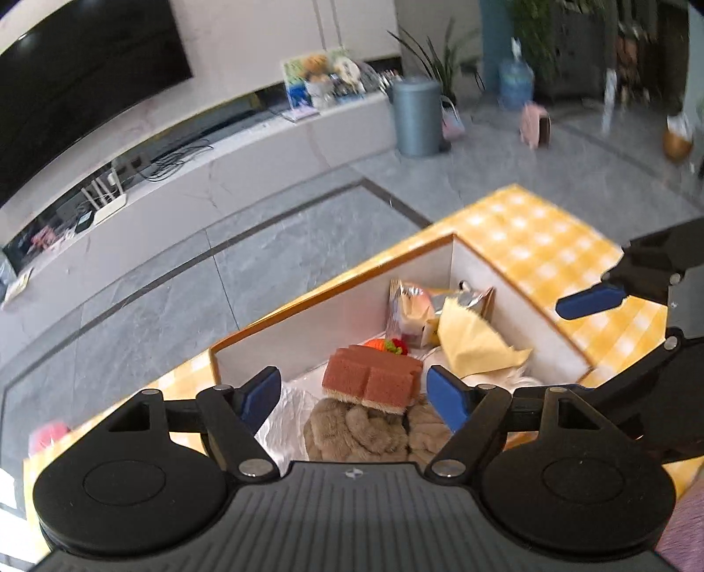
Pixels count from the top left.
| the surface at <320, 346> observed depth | 37 centimetres. |
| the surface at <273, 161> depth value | 141 centimetres. |
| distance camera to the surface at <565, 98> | 220 centimetres. |
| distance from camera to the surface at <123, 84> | 93 centimetres. |
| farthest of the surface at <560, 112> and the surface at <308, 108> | The surface at <560, 112>. |
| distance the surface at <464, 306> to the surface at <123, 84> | 156 centimetres. |
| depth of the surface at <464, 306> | 33 centimetres. |
